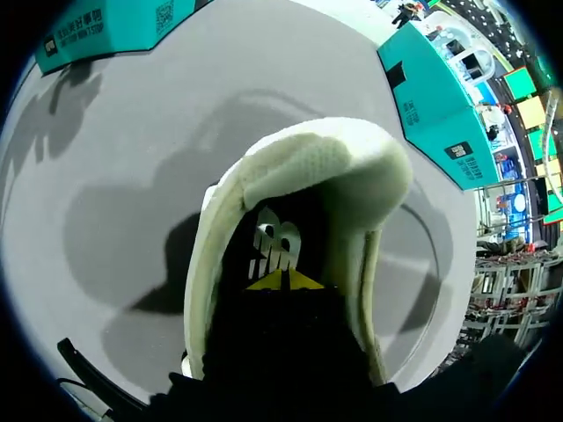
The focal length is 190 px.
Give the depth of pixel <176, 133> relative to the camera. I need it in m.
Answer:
0.134
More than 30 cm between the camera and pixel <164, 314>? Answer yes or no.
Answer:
no
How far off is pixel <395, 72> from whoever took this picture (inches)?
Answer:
10.4
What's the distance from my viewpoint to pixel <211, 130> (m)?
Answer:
0.146
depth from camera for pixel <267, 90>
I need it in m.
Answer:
0.174
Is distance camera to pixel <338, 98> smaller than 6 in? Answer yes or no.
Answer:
no
